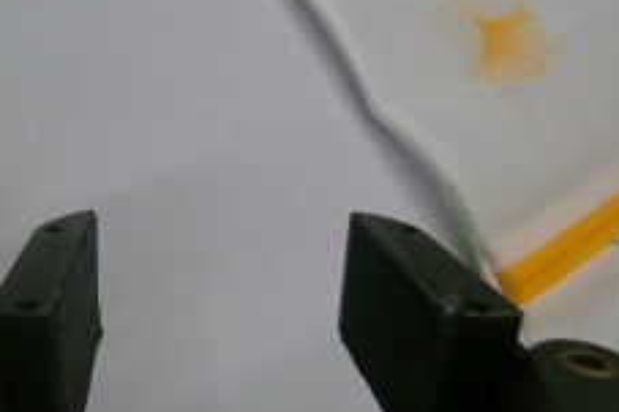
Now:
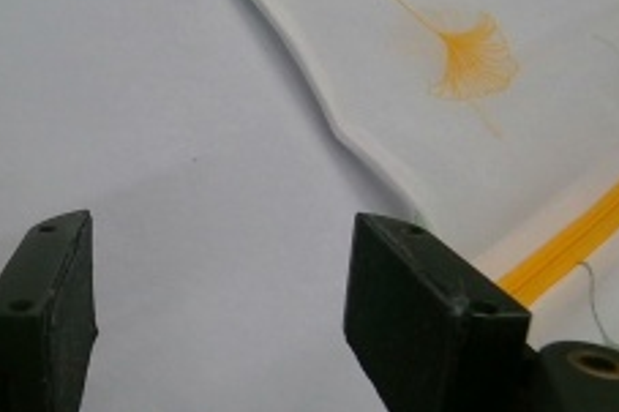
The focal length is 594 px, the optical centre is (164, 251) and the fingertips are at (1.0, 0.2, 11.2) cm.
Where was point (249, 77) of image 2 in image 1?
[288, 59]
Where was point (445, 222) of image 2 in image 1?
[480, 196]
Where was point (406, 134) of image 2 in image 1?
[442, 114]
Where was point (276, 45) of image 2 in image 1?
[315, 27]
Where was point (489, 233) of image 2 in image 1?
[525, 207]
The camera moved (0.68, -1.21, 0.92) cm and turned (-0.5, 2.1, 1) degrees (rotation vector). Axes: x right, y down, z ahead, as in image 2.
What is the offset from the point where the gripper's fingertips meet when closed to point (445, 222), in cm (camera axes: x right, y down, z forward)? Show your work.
In image 1: (480, 196)
Lens distortion: small
Corrected for the turn = (480, 196) rotated by (0.5, -2.1, -1) degrees = (452, 187)
Parallax in y = 187 - 222 = -35 px
Pixels from centre = 187 - 251 = -64 px
Depth = (focal length * move down - pixels from centre * move ahead) / parallax = (594 * (-1.21) - (-64) * 0.92) / (-35) = (-718.74 - (-58.88)) / (-35) = -659.86 / (-35) = 18.9 cm
Right of the camera = (x - centre x) * depth / focal length = (445 - 164) * 18.9 / 594 = 8.9 cm
Down from the camera = (y - centre y) * depth / focal length = (222 - 251) * 18.9 / 594 = -0.9 cm
From the fingertips = (right, down, depth) - fingertips = (8.9, -0.9, 18.9) - (1.0, 0.2, 11.2) = (7.9, -1.1, 7.7) cm
Between the fingers? no
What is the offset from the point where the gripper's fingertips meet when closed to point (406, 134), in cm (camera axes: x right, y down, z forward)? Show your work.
In image 1: (442, 114)
Lens distortion: small
Corrected for the turn = (442, 114) rotated by (0.5, -2.1, -1) degrees = (414, 106)
Parallax in y = 106 - 134 = -28 px
Pixels from centre = 106 - 251 = -145 px
Depth = (focal length * move down - pixels from centre * move ahead) / parallax = (594 * (-1.21) - (-145) * 0.92) / (-28) = (-718.74 - (-133.4)) / (-28) = -585.34 / (-28) = 20.9 cm
Right of the camera = (x - centre x) * depth / focal length = (406 - 164) * 20.9 / 594 = 8.5 cm
Down from the camera = (y - centre y) * depth / focal length = (134 - 251) * 20.9 / 594 = -4.1 cm
From the fingertips = (right, down, depth) - fingertips = (8.5, -4.1, 20.9) - (1.0, 0.2, 11.2) = (7.5, -4.3, 9.7) cm
Between the fingers? no
